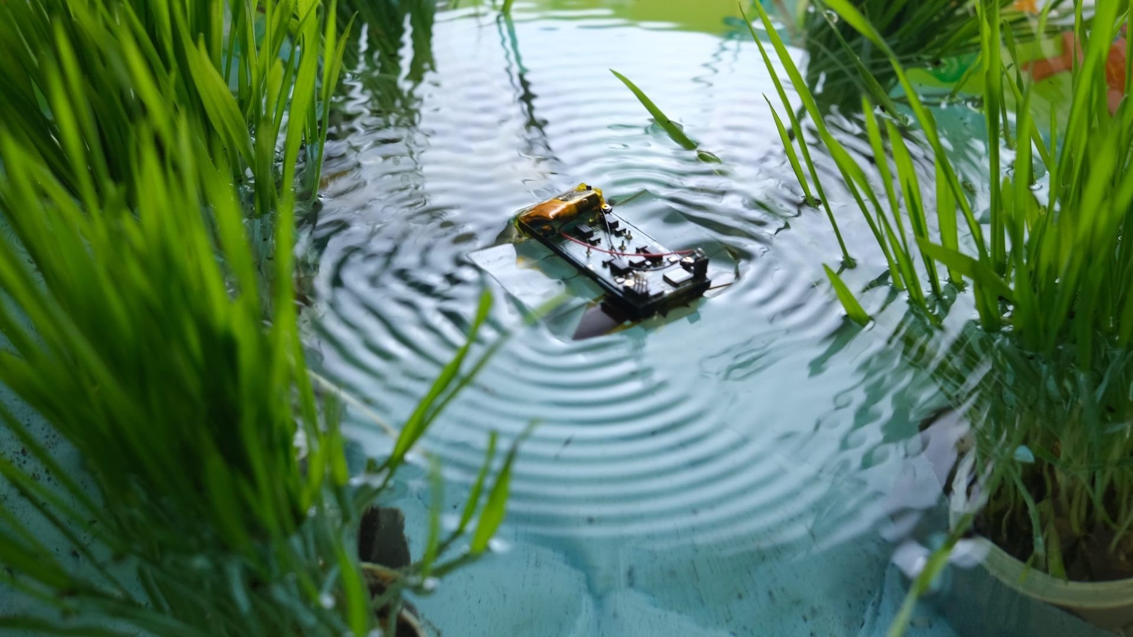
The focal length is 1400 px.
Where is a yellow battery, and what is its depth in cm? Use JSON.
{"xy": [562, 209], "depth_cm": 32.6}
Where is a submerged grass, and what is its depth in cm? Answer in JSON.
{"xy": [666, 121], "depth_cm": 31.8}
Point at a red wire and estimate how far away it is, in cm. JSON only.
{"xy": [623, 253], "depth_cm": 31.8}
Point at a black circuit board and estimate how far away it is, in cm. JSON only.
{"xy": [628, 264], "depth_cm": 31.3}
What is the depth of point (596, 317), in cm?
30.7
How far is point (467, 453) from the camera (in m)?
0.281
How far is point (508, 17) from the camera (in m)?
0.423
